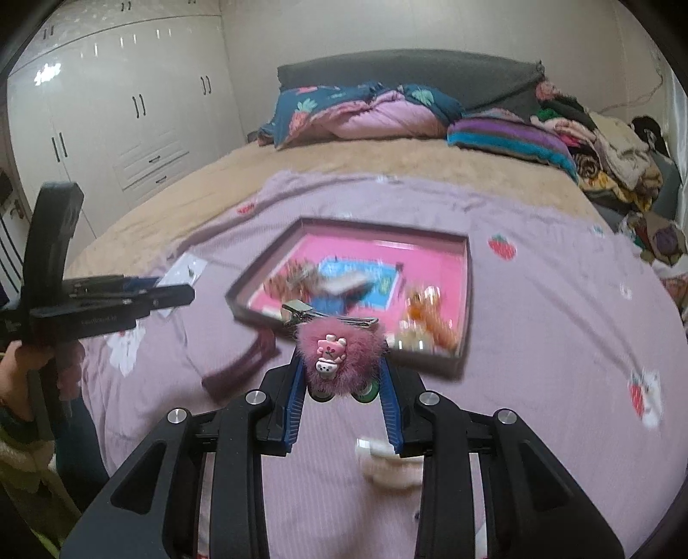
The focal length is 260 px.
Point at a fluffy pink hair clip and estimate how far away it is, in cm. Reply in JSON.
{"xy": [340, 354], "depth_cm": 9.8}
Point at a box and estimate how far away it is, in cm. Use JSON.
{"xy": [424, 257], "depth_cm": 40.7}
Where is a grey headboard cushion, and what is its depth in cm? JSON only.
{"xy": [481, 80], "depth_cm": 124.6}
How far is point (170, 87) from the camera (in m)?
1.515
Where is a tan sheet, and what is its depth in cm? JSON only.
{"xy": [127, 249], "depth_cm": 62.6}
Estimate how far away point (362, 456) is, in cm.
18.6
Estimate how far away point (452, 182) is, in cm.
65.0
